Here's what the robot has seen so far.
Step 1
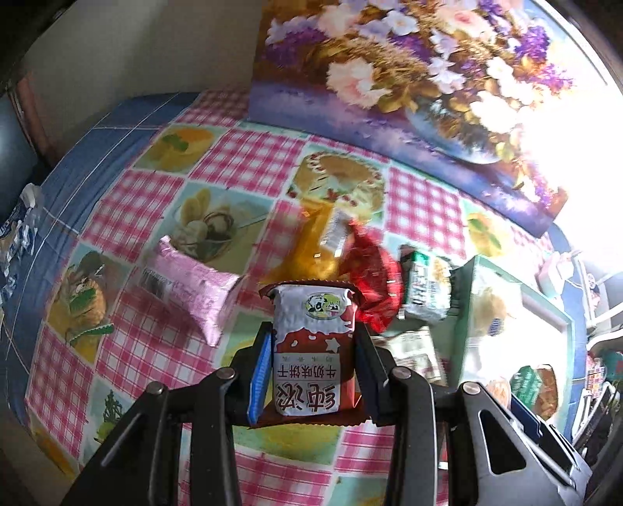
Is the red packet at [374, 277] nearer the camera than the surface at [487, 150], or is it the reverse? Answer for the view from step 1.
The red packet at [374, 277]

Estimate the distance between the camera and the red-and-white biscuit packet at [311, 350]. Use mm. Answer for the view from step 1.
About 102 millimetres

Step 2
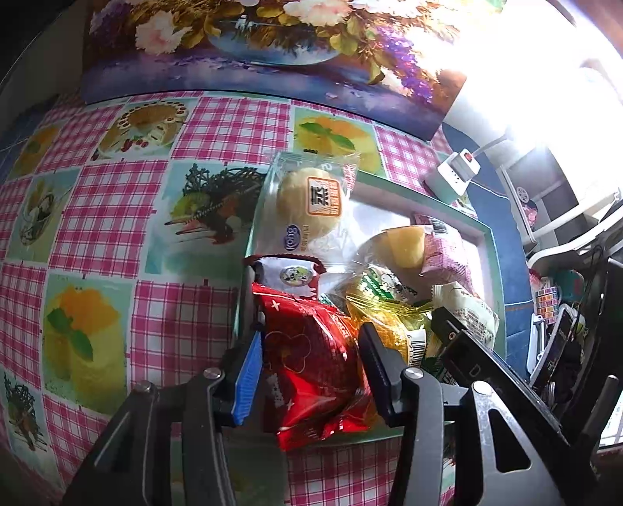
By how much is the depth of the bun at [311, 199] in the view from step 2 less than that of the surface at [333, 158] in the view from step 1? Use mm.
139 millimetres

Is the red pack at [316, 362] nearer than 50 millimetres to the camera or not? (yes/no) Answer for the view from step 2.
No

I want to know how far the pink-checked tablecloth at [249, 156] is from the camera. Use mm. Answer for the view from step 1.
About 287 millimetres

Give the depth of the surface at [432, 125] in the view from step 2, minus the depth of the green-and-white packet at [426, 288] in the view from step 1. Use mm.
98 millimetres

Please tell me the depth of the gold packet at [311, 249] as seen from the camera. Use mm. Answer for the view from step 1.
About 187 millimetres

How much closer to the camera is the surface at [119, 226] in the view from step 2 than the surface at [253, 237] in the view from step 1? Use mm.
72 millimetres

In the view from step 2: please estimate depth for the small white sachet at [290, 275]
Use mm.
About 151 millimetres

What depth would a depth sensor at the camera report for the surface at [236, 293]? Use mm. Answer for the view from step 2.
About 180 millimetres

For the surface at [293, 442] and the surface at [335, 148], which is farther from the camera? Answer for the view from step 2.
The surface at [335, 148]

